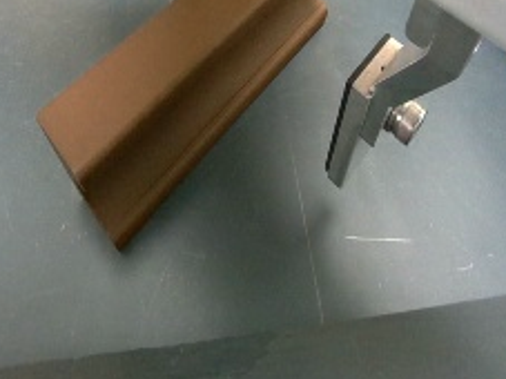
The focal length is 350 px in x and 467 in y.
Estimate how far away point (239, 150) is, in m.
0.170
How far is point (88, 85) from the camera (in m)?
0.124
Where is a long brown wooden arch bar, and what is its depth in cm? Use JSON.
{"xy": [128, 132], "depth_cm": 11.8}
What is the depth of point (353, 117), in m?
0.118
